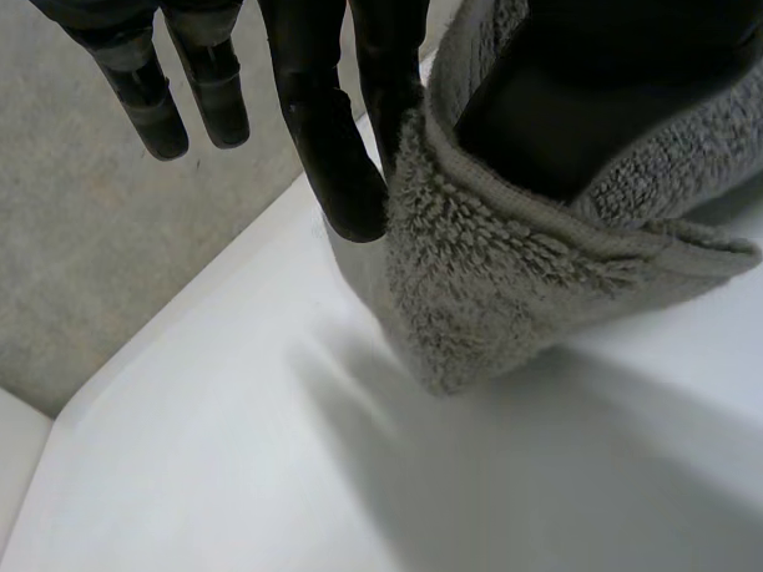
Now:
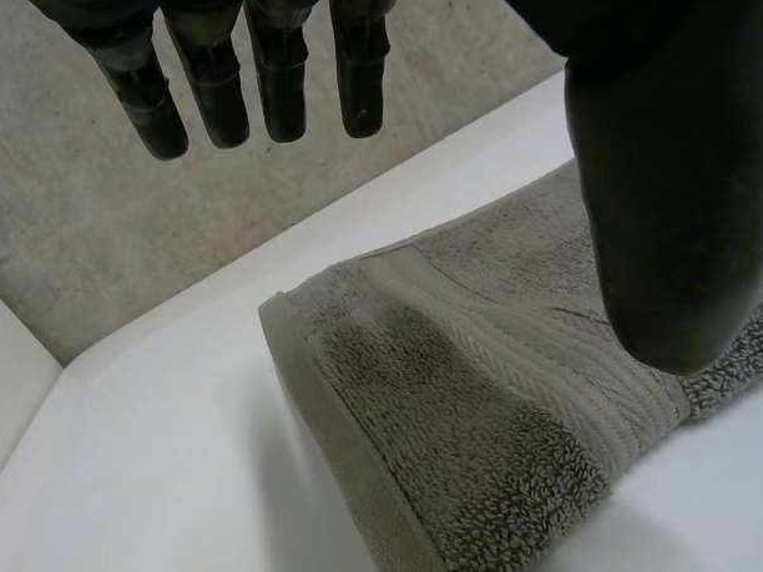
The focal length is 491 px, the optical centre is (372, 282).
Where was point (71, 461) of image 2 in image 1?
[71, 507]
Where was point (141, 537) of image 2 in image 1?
[135, 560]
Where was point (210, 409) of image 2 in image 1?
[181, 431]
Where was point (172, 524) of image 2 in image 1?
[159, 542]
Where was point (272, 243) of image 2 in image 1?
[223, 255]
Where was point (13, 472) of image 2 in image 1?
[22, 530]
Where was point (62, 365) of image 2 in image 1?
[52, 418]
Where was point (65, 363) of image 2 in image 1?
[54, 415]
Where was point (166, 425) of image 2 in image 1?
[146, 455]
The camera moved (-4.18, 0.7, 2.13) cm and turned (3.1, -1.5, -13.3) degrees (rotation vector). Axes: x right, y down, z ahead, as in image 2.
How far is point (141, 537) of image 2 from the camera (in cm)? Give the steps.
In image 1: (135, 560)
Lens distortion: small
Corrected for the turn = (135, 560) rotated by (-3.1, 1.5, 13.3) degrees = (83, 529)
Shift in x = 83 − 141 = -58 px
Pixels from centre = 83 − 372 = -289 px
Depth = (focal length × move right − pixels from centre × move ahead) / shift = (491 × (-4.18) − (-289) × 2.13) / (-58) = (-2052.38 − (-615.57)) / (-58) = -1436.81 / (-58) = 24.8 cm
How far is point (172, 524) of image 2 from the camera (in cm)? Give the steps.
In image 1: (159, 542)
Lens distortion: small
Corrected for the turn = (159, 542) rotated by (-3.1, 1.5, 13.3) degrees = (111, 517)
Shift in x = 111 − 172 = -61 px
Pixels from centre = 111 − 372 = -261 px
Depth = (focal length × move right − pixels from centre × move ahead) / shift = (491 × (-4.18) − (-261) × 2.13) / (-61) = (-2052.38 − (-555.93)) / (-61) = -1496.45 / (-61) = 24.5 cm
